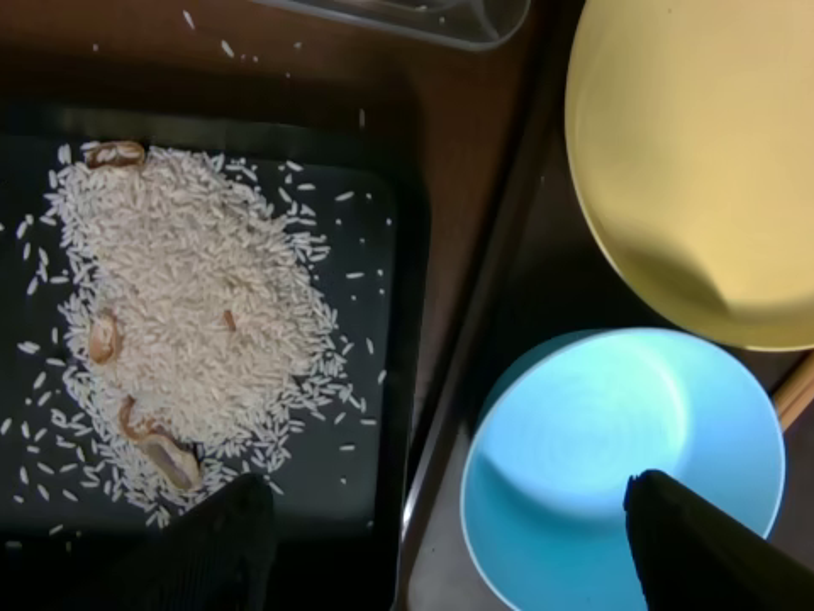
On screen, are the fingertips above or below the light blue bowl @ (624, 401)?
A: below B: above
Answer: A: below
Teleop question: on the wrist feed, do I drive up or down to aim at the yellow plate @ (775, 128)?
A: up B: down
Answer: A: up
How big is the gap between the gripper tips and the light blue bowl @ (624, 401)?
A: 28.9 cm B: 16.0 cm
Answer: B: 16.0 cm
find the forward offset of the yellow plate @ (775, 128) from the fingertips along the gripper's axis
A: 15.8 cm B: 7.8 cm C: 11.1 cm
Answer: A: 15.8 cm
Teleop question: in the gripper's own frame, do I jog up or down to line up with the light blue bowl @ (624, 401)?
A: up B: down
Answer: B: down
